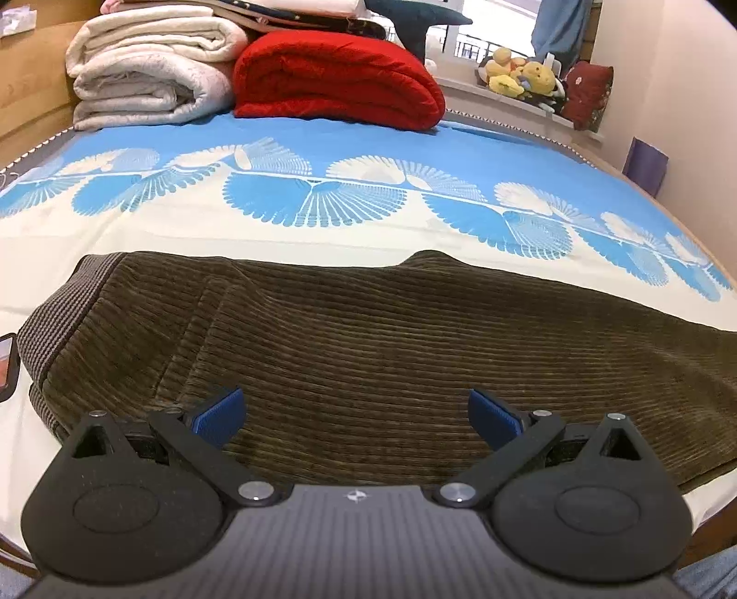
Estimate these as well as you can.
depth at the surface at column 295, row 136 (m) = 0.692
the surface at column 652, row 321/the red blanket @ column 336, row 79 closer to camera = surface at column 652, row 321
depth to the bed @ column 323, row 231 (m) = 0.402
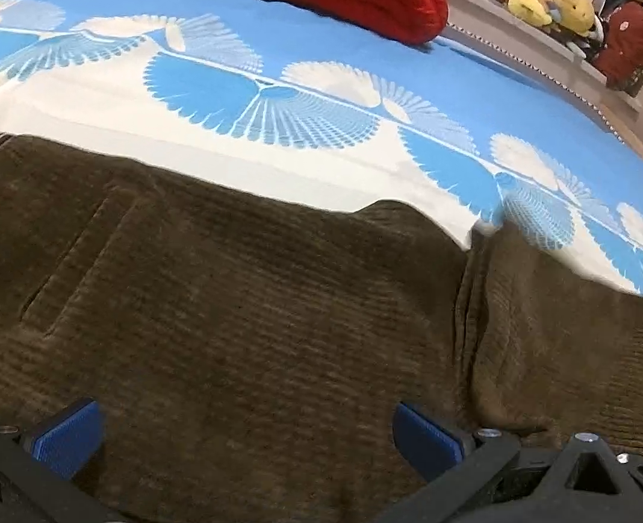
depth at the surface at column 82, row 270 (m) = 0.206
the surface at column 397, row 311/the surface at column 81, row 365 closer to camera = surface at column 81, row 365
depth to the surface at column 195, row 218 (m) = 0.276
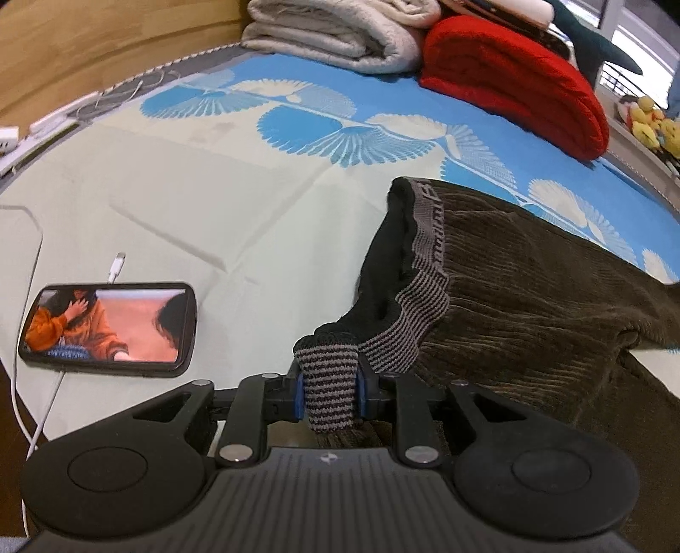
depth at the surface at column 107, row 84 (m) = 0.530
the surface at column 492, row 141/the surface at column 233, row 371 closer to camera = surface at column 233, row 371
depth to the surface at column 301, row 534 (m) = 0.039
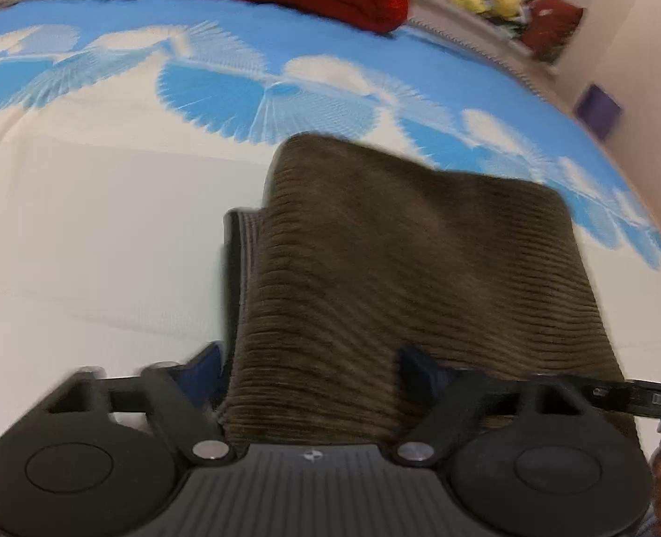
depth at the folded brown pants @ column 399, row 270 (m) = 0.174
the surface at column 431, row 239/the surface at column 128, row 19 closer to camera = surface at column 431, row 239
depth to the bed @ column 68, row 232 (m) = 0.186
